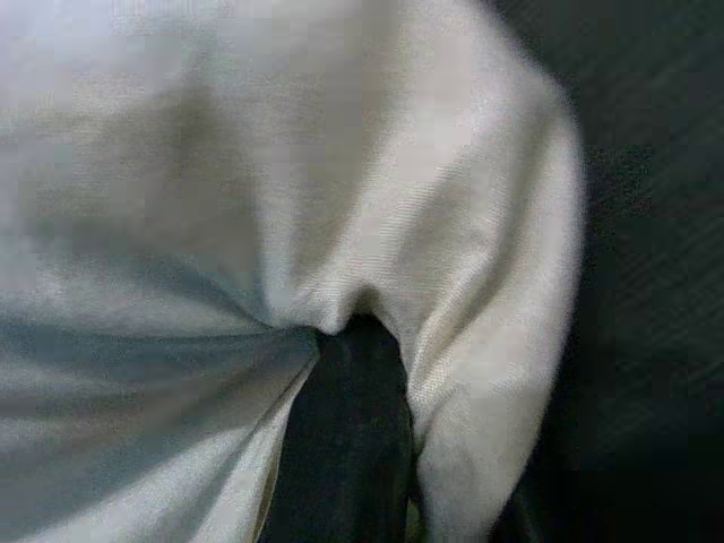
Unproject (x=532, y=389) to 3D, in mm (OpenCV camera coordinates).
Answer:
(24, 17, 64)

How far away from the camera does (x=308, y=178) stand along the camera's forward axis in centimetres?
6.6

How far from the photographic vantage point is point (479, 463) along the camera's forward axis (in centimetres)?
6.4

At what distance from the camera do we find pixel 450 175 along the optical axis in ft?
0.21

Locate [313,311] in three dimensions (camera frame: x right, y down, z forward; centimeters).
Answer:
(-0.8, 0.7, 7.4)

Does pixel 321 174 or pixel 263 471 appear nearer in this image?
pixel 321 174

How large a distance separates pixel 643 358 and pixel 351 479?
4.6 centimetres

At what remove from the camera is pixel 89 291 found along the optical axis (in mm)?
72

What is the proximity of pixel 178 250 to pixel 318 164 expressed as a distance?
0.03 meters

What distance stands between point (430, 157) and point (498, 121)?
0.42 inches

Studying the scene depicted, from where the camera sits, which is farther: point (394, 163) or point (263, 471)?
point (263, 471)

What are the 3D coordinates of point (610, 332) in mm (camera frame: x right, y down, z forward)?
(36, 9, 68)

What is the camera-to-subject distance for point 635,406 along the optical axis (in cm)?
6.9

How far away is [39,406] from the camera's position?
0.274ft

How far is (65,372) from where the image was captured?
0.08 meters

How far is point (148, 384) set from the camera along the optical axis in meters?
0.09

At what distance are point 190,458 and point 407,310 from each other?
57 millimetres

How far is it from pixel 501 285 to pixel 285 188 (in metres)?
0.03

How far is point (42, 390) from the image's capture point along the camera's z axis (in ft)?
0.27
